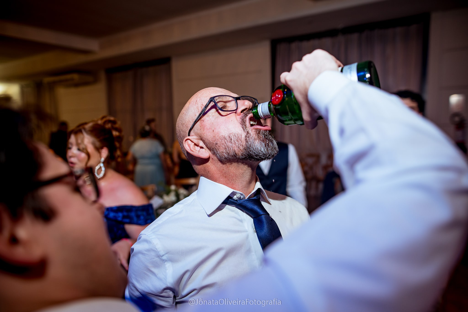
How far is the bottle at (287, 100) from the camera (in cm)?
59.6
